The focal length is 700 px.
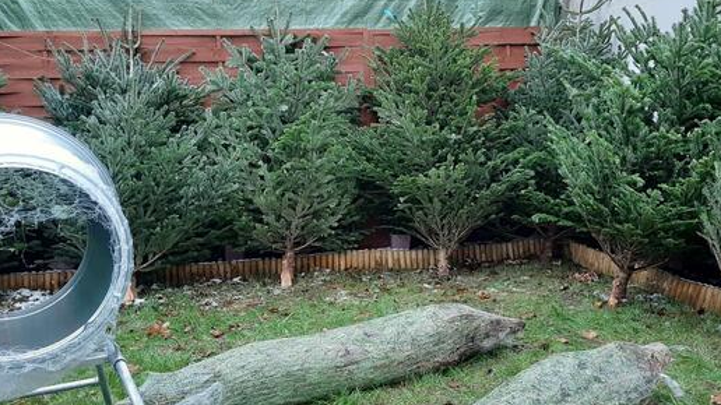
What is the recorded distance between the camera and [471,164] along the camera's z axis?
595cm

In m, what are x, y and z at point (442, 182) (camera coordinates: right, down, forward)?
(0.68, -0.17, 5.80)

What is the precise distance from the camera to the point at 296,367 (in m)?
3.67

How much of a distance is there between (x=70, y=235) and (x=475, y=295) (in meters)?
3.28

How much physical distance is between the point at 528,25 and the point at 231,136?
401cm

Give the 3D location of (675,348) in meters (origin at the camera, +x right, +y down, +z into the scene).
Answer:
(1.94, 0.90, 4.25)

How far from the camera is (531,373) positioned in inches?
129

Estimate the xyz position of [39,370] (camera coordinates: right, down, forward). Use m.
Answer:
(-1.20, 0.63, 2.64)

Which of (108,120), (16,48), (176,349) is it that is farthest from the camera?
(16,48)

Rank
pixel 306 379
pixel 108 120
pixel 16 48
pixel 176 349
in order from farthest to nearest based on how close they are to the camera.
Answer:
pixel 16 48 > pixel 108 120 > pixel 176 349 > pixel 306 379

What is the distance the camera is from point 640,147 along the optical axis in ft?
15.5

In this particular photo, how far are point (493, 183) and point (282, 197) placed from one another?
183 cm

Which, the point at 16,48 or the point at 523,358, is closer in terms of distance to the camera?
the point at 523,358

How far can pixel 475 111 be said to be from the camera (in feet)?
20.7

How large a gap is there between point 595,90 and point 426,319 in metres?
2.32

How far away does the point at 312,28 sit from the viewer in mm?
7387

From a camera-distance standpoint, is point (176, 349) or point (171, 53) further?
point (171, 53)

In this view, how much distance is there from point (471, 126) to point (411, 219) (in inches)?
42.1

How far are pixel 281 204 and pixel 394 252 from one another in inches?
52.9

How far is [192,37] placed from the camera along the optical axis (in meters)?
6.94

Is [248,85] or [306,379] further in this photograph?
[248,85]

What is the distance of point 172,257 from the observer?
5.96 m

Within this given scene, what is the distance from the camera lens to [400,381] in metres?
3.91
